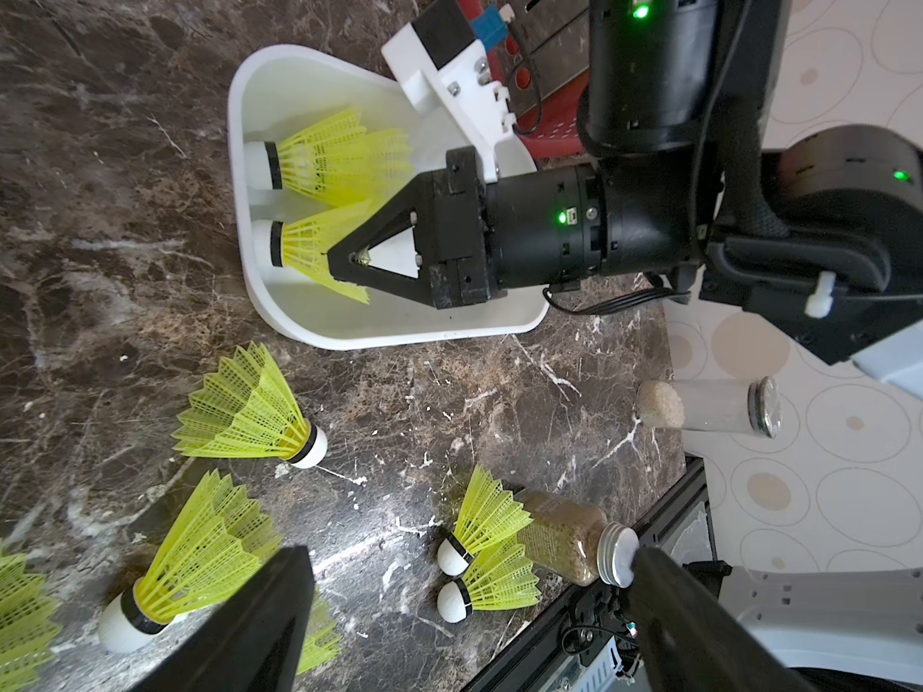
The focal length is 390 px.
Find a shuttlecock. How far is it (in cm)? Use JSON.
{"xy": [492, 520], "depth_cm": 31.1}
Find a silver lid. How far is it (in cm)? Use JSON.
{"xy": [765, 407], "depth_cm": 44.8}
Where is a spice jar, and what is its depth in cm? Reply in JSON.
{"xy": [584, 546], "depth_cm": 31.0}
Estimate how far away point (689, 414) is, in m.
0.521
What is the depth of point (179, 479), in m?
0.220
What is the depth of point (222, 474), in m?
0.233
